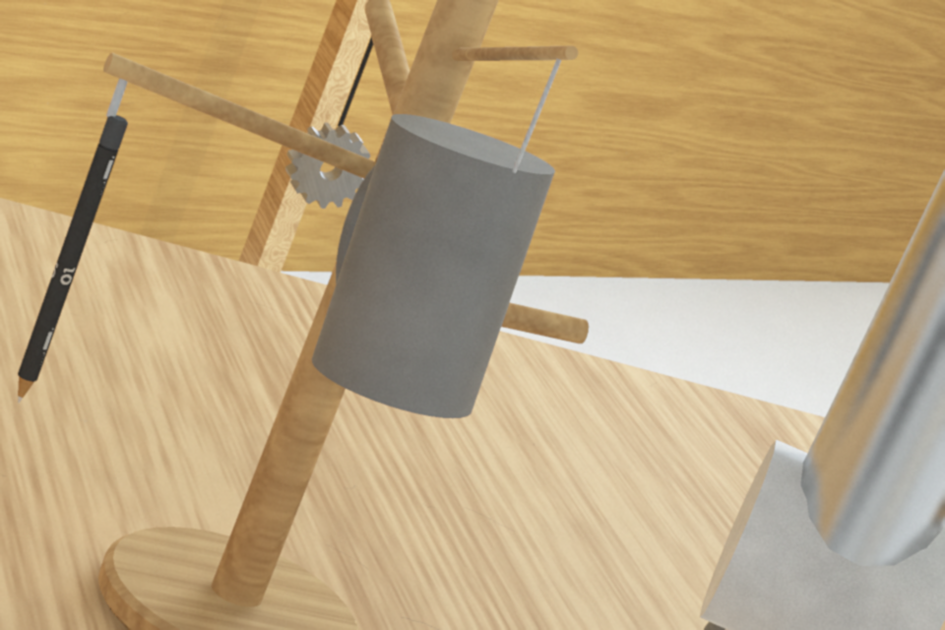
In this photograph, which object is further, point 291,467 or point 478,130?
point 478,130

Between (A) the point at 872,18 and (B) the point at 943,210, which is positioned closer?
(B) the point at 943,210

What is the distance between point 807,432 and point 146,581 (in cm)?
69.9

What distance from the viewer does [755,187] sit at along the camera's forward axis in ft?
18.574

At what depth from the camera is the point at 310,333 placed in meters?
1.049

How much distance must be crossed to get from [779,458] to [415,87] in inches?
8.17

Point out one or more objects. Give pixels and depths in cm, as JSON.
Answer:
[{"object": "mug", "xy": [429, 266], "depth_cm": 93.2}, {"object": "pen", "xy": [71, 252], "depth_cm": 99.8}]

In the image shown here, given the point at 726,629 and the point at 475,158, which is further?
the point at 726,629

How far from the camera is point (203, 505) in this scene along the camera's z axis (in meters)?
1.196

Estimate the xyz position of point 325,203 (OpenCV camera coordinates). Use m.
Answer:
(-0.065, -0.049, 1.111)

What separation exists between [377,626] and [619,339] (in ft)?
12.759

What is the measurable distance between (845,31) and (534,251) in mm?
974

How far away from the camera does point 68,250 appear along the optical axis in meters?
0.998

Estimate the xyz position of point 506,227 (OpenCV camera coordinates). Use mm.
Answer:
(13, -32, 936)

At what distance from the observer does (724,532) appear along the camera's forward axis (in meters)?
1.430

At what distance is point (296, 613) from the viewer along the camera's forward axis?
1092 millimetres

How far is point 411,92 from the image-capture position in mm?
1012

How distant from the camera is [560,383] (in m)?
1.567
